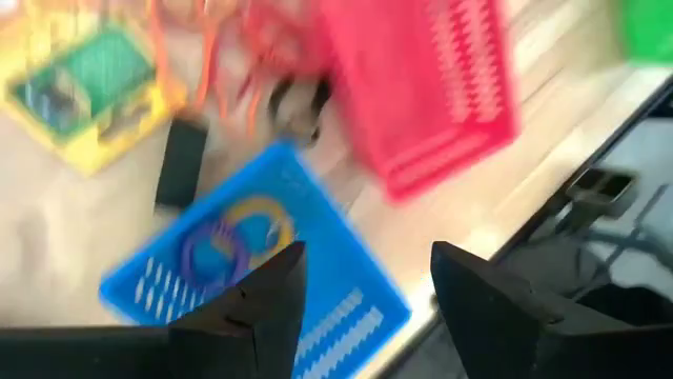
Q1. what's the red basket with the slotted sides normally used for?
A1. Holding or sorting small items

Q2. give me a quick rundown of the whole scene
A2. A blurry view of a light tabletop with a blue basket holding a purple ring and a yellow ring, and a red basket next to it. A yellow and green packet, a dark block and some orange-red items are also on the table. Past the table edge on the right there's some dark equipment, with a bit of something green in the top corner.

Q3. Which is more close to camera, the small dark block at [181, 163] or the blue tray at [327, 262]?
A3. The small dark block

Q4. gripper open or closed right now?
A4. Open

